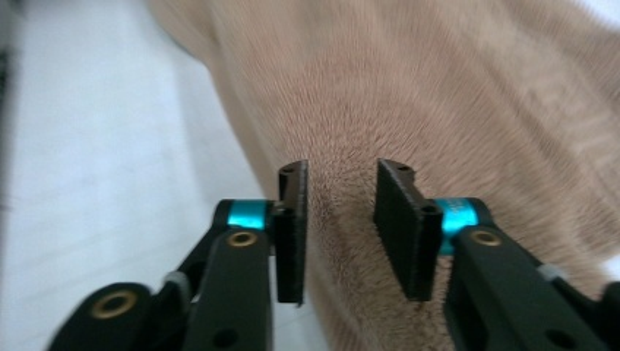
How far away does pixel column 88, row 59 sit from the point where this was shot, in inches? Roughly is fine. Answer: Approximately 9 in.
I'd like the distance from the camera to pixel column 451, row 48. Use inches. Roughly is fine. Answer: Approximately 8 in.
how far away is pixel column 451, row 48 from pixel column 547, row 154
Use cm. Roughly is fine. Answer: Approximately 9 cm.
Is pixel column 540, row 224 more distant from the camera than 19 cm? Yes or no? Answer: No.
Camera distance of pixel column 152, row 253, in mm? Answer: Approximately 163 mm.
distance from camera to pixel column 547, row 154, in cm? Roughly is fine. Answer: Approximately 17 cm.
